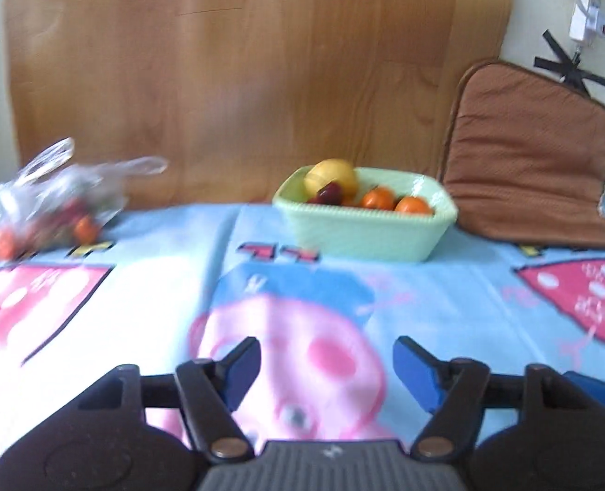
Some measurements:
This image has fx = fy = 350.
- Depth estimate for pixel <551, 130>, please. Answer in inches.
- 16.7 in.
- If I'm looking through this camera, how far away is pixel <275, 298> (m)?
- 0.270 m.
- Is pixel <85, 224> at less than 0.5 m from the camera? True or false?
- True.
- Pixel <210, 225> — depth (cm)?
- 38.5 cm.
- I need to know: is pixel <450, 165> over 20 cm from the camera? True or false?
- True.
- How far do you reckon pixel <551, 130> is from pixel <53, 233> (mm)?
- 712 mm.
